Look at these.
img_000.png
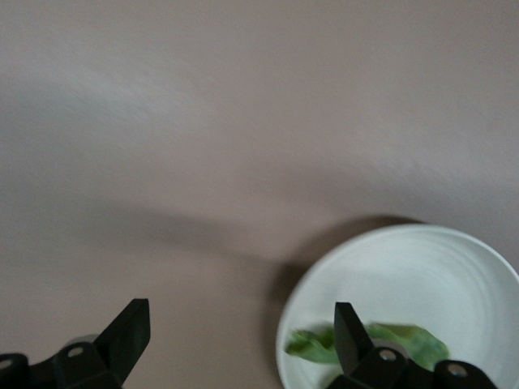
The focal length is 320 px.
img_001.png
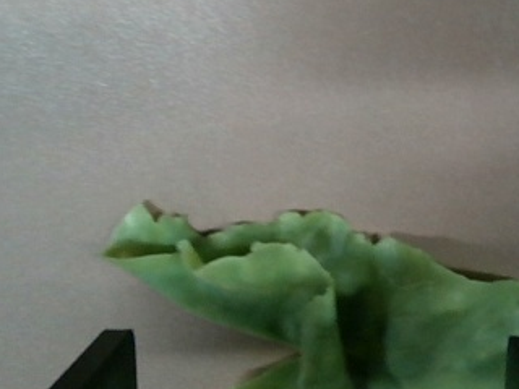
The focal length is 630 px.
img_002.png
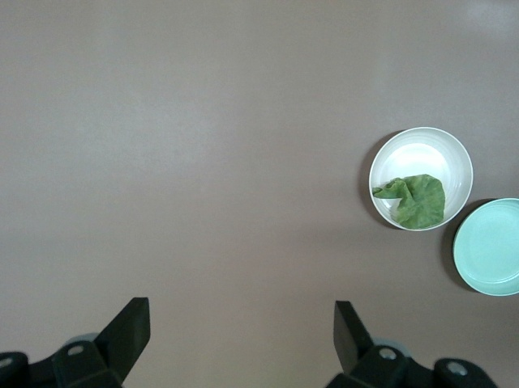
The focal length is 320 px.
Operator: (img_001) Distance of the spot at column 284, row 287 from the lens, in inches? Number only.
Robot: 6.6
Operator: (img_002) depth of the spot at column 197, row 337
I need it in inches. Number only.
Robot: 25.8
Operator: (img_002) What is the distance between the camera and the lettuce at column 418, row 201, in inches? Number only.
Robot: 23.7
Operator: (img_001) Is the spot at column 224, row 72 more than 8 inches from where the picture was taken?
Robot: nope
